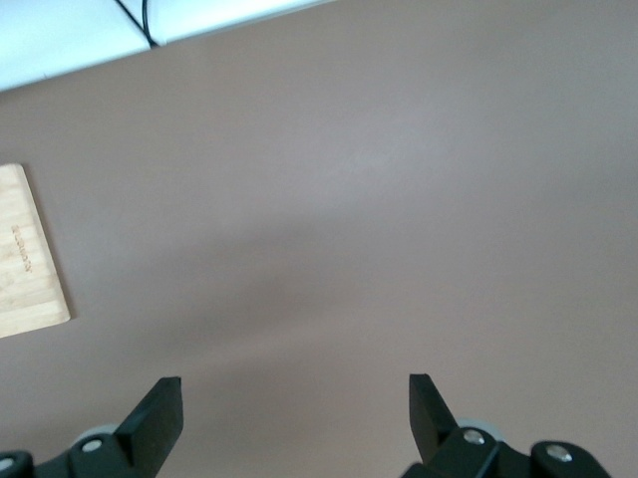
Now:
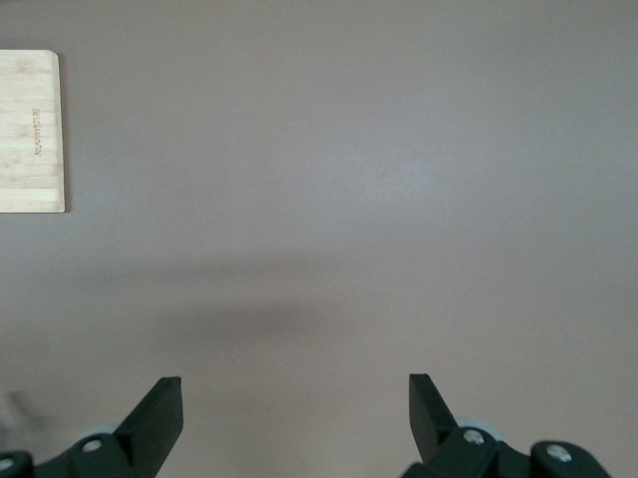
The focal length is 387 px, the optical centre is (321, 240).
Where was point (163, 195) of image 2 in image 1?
[165, 279]
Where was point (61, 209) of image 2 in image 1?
[66, 318]
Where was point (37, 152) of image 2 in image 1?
[27, 269]
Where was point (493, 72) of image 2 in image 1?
[466, 77]
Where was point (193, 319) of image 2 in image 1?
[226, 392]
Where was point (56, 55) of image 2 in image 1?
[20, 166]
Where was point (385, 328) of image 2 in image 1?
[416, 355]
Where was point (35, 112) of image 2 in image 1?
[14, 229]
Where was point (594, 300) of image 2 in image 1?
[615, 279]
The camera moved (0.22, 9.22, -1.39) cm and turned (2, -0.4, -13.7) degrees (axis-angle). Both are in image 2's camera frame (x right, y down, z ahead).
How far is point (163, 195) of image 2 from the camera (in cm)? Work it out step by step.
Match in image 1: (165, 279)
Lens distortion: small
Without the rotation = (165, 279) rotated by (-2, 0.4, 13.7) degrees = (161, 255)
Shift in y = 255 - 195 = 60 px
Pixels from centre = 255 - 240 = 15 px
Depth = (focal length * move down - pixels from centre * move ahead) / shift = (387 * 9.22 - 15 * (-1.39)) / 60 = (3568.14 - (-20.85)) / 60 = 3588.99 / 60 = 59.8 cm
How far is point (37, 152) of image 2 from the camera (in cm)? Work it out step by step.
Match in image 1: (27, 269)
Lens distortion: small
Without the rotation = (27, 269) rotated by (-2, 0.4, 13.7) degrees = (31, 212)
Shift in y = 212 - 152 = 60 px
Pixels from centre = 212 - 240 = -28 px
Depth = (focal length * move down - pixels from centre * move ahead) / shift = (387 * 9.22 - (-28) * (-1.39)) / 60 = (3568.14 - 38.92) / 60 = 3529.22 / 60 = 58.8 cm
